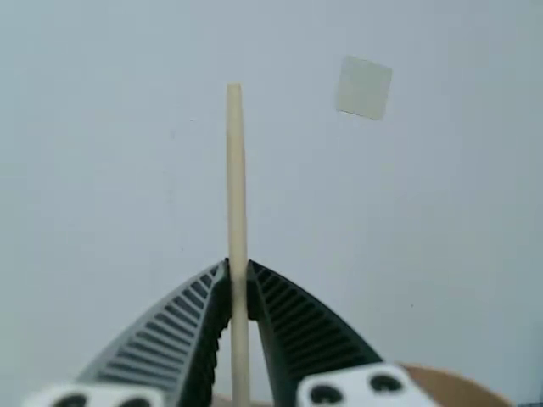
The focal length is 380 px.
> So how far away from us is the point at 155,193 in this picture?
37.8cm.
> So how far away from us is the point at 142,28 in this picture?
34.1cm.
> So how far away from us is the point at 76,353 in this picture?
39.0cm.
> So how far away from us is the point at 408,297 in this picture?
45.2cm.
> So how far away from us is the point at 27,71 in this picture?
32.7cm.
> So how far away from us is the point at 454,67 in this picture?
39.3cm.
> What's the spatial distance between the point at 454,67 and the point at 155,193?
32.7cm.
